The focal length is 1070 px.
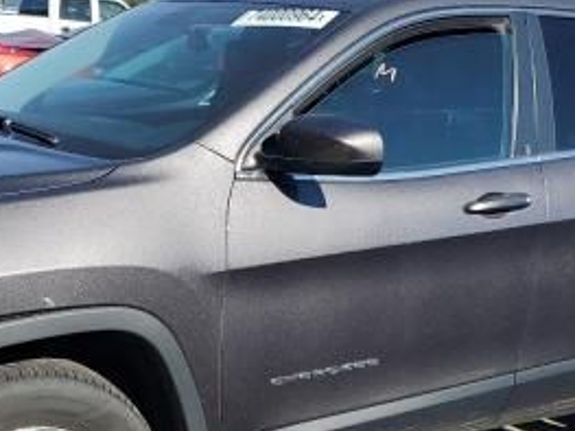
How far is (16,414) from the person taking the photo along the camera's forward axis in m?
2.52

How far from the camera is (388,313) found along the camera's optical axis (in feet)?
10.3

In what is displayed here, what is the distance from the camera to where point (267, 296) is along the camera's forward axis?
9.50 feet

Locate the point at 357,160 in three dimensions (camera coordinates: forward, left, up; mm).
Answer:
(2817, -178, 140)

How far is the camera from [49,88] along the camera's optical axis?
365 cm

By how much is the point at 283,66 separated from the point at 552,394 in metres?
1.48

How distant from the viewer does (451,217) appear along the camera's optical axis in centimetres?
326

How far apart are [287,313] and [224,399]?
290 millimetres

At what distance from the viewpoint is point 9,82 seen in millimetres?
3871

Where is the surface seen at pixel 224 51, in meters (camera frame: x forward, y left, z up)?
(3.44, 0.20, 0.52)

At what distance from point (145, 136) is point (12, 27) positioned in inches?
723

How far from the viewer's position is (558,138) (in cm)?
363

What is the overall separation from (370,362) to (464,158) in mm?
728

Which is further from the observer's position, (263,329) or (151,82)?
(151,82)

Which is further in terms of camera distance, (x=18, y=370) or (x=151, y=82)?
(x=151, y=82)

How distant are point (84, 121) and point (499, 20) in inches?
54.6

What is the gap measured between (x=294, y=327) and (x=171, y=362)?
15.3 inches

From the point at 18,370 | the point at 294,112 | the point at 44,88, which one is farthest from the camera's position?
the point at 44,88

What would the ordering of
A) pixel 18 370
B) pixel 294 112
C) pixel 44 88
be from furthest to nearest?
1. pixel 44 88
2. pixel 294 112
3. pixel 18 370

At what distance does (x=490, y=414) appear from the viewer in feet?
11.6

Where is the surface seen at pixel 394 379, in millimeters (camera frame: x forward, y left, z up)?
(3219, -318, -490)

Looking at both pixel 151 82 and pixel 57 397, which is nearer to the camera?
pixel 57 397

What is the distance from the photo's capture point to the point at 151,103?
3.28 meters
